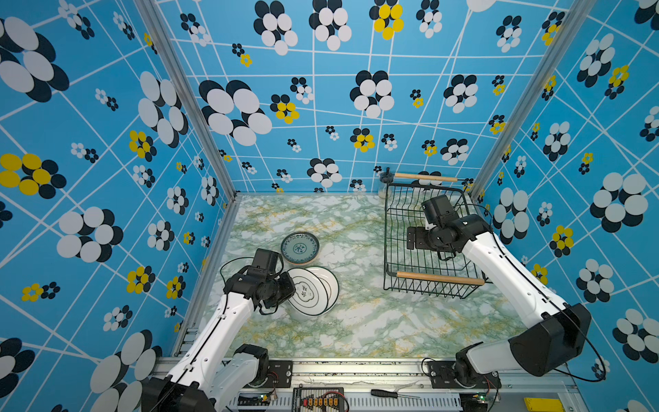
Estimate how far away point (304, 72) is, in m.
0.850
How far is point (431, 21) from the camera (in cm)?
74.6
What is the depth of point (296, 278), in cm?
86.9
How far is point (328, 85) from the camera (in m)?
0.884
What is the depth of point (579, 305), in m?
0.420
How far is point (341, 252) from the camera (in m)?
1.027
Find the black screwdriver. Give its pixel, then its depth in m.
(389, 393), 0.714 m
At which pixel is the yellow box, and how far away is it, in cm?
(532, 404), 69.6 cm
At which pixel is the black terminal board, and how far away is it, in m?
(312, 399), 0.698 m
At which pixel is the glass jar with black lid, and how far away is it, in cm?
(386, 178), 115.6 cm
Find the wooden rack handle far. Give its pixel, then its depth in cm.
(421, 176), 101.5 cm
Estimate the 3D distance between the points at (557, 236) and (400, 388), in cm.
67.5
